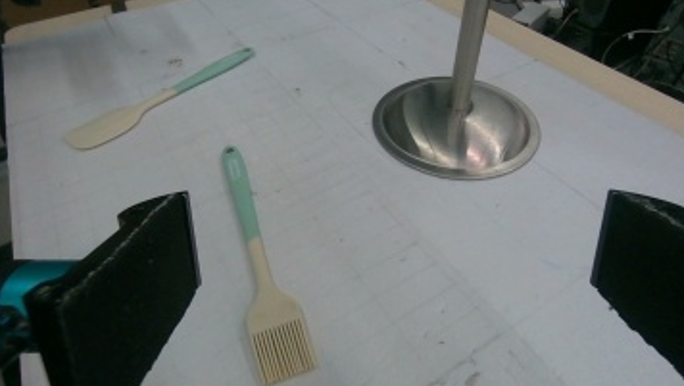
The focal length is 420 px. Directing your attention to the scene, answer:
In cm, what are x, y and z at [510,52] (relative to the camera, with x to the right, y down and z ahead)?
(18.8, -15.7, 45.9)

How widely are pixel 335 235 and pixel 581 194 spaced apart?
18.7cm

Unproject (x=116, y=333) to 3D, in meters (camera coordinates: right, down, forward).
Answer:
(-0.035, 0.022, 0.065)

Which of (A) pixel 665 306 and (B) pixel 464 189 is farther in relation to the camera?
(B) pixel 464 189

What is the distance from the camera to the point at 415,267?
27.3 centimetres

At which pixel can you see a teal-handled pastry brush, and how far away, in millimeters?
[260, 277], 268 millimeters

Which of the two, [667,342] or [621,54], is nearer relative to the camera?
[667,342]

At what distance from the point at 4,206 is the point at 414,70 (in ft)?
4.120

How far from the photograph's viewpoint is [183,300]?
0.086 meters

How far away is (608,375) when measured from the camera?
8.70 inches

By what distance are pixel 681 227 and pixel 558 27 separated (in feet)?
5.901

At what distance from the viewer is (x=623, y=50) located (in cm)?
144.0

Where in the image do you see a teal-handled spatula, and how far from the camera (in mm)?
(148, 102), 414 mm

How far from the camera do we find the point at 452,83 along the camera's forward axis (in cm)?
35.3

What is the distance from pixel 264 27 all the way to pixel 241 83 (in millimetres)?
126

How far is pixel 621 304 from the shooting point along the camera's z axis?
83 mm

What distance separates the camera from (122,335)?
6.7cm

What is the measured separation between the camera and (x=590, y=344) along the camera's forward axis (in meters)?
0.233

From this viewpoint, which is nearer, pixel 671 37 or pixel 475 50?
pixel 475 50

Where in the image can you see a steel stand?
(456,125)
